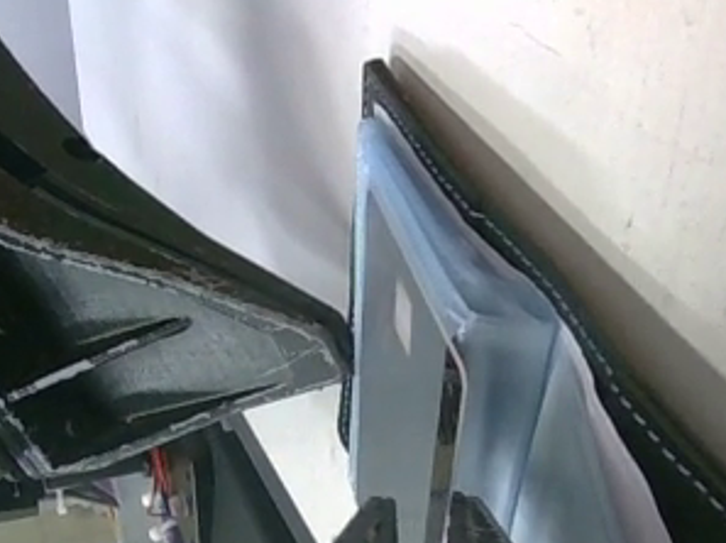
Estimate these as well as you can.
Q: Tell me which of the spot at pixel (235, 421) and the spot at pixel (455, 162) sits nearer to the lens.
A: spot at pixel (455, 162)
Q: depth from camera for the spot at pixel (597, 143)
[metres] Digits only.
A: 0.140
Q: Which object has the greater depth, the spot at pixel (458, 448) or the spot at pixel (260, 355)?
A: spot at pixel (260, 355)
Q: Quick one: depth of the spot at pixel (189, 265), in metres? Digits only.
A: 0.211
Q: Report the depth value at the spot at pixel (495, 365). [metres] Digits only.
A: 0.141
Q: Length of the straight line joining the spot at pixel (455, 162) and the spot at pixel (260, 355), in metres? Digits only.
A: 0.065
